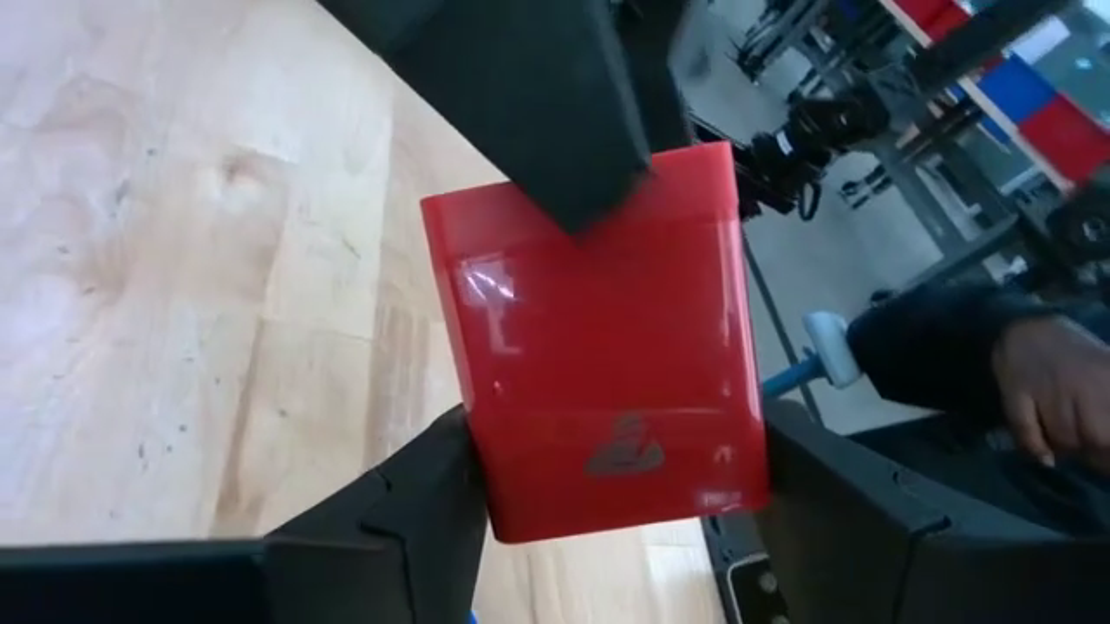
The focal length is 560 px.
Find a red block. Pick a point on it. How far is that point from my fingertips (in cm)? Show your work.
Where the fingertips would meet: at (611, 416), depth ~ 11.0 cm
Red block: at (599, 328), depth ~ 8.2 cm
Ahead = object depth - fingertip depth = 8.2 - 11.0 = -2.8 cm
Right of the fingertips ~ -0.4 cm
Down from the fingertips ~ -1.8 cm
Distance = sqrt(ahead**2 + right**2 + down**2) = sqrt((-2.8)**2 + (-0.4)**2 + (-1.8)**2) = 3.4 cm
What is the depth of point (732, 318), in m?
0.082
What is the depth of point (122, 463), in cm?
17.7
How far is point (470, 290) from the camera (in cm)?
8.2
